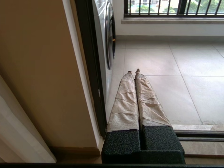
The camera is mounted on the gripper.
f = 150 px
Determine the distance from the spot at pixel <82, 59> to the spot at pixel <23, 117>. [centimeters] 60.4 centimeters
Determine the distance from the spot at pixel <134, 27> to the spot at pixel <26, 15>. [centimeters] 245.8 centimeters
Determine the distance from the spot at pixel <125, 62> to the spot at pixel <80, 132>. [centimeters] 142.0 centimeters
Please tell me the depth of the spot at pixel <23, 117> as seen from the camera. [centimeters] 100.8 centimeters
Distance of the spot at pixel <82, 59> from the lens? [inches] 29.5 inches
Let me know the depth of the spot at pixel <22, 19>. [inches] 22.7 inches
